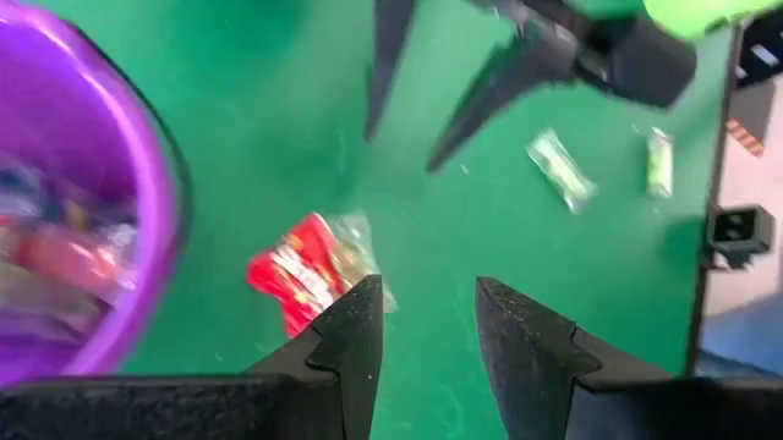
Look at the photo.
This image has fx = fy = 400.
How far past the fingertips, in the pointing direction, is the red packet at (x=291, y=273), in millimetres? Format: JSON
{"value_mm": 144}

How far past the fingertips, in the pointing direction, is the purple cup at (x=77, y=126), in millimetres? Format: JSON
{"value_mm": 95}

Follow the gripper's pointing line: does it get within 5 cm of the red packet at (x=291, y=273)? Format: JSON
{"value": false}

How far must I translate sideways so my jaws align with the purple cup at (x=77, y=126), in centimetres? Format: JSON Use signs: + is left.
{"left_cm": 16.2}

